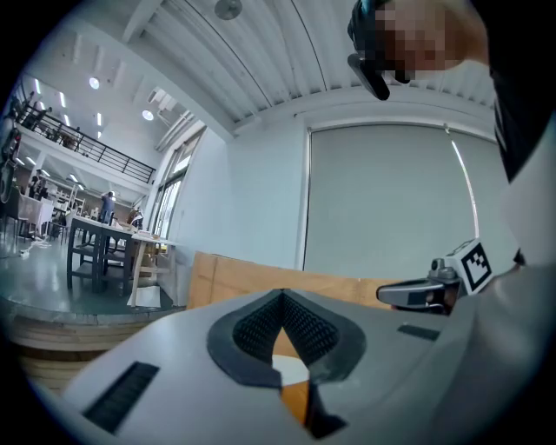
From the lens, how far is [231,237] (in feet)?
4.160

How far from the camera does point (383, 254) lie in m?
0.812

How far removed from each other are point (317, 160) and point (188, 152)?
4.889 m

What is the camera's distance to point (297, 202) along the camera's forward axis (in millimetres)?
1041

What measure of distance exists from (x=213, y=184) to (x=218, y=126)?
0.835m

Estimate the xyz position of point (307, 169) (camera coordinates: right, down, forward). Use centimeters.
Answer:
(28.2, -51.4, 122.4)

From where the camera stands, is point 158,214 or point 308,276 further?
point 158,214

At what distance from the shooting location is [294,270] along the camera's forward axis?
0.879 metres

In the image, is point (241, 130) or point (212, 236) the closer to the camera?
point (212, 236)

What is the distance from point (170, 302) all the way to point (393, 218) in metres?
2.457

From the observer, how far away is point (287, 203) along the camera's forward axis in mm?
1081

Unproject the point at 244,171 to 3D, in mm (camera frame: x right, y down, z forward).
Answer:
(-402, -581, 1427)

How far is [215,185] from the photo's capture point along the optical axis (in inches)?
63.78

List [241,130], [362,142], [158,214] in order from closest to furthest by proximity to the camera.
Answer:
[362,142], [241,130], [158,214]

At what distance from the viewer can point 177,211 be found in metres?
2.028

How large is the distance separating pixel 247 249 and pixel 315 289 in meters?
0.672

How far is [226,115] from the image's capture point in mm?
1513
